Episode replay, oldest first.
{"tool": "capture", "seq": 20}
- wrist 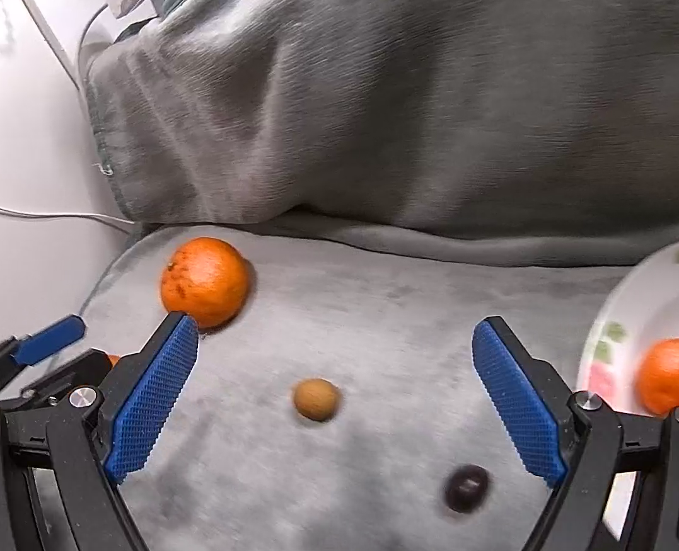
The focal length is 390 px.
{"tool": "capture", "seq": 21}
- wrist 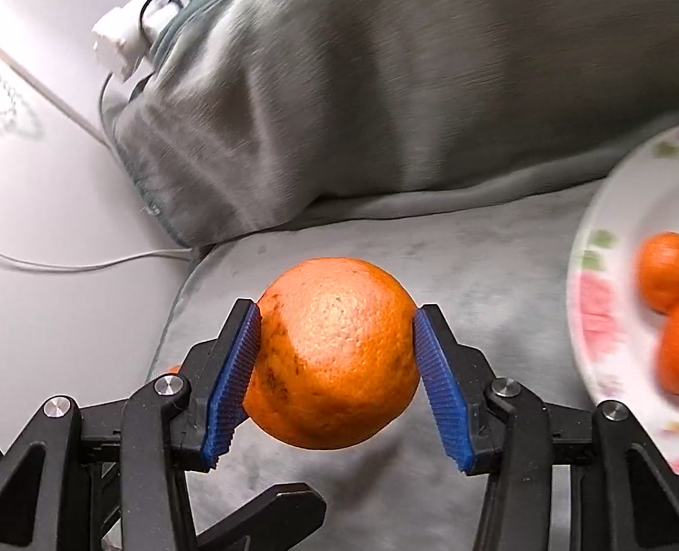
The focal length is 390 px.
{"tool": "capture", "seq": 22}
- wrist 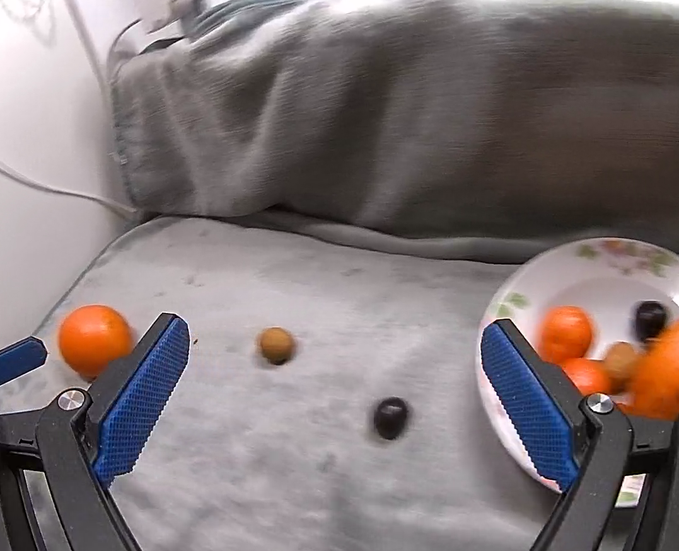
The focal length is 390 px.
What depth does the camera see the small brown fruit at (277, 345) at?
0.265 m.

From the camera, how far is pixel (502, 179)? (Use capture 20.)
0.189 m.

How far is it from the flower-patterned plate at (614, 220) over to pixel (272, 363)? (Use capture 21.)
0.175 m.

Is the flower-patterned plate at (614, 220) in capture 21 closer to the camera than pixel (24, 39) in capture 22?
Yes.

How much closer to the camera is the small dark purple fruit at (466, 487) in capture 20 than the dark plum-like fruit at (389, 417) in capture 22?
0.055 m.

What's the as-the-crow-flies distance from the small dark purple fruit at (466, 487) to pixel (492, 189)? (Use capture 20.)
0.155 m.

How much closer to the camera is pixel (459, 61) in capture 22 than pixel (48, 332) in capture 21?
0.166 m.

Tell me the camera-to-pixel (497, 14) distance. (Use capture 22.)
0.163 m.

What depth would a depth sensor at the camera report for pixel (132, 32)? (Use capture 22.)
0.379 m.

